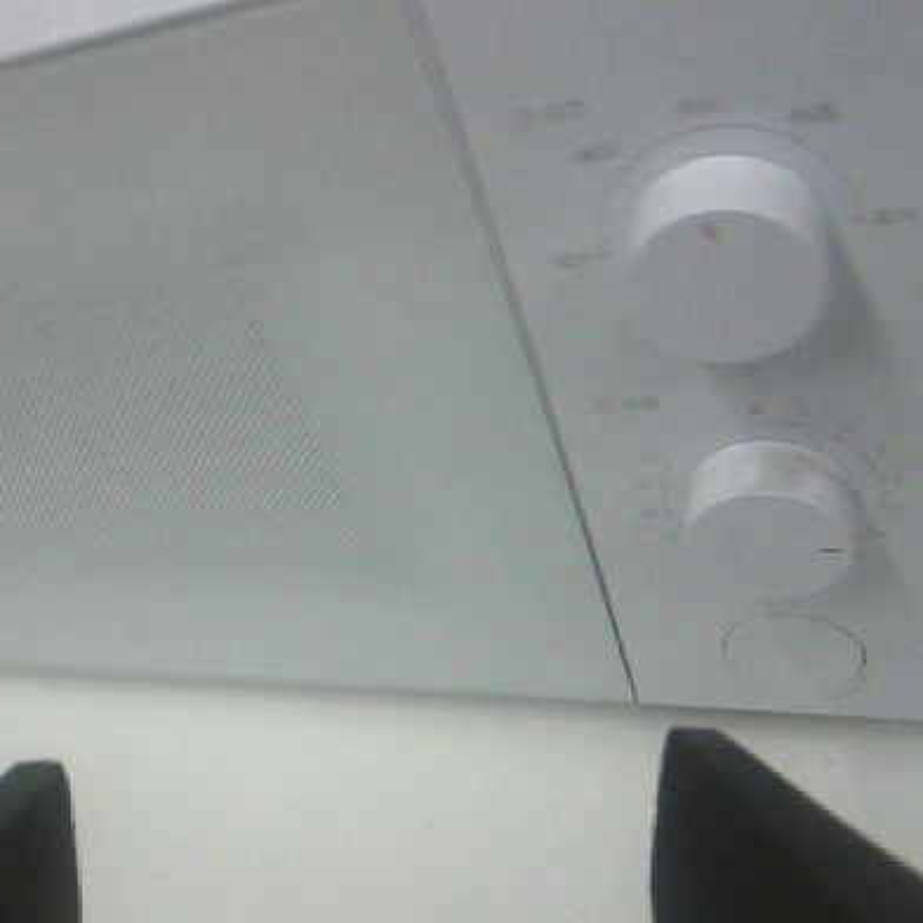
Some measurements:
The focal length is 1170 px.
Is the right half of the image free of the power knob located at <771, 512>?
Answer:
no
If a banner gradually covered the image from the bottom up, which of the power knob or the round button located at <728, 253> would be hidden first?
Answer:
the power knob
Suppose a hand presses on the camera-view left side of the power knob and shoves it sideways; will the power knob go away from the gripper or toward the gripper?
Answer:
away from the gripper
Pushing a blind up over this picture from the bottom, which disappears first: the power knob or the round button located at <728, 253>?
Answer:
the power knob
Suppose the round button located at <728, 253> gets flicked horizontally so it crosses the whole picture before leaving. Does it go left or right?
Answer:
left
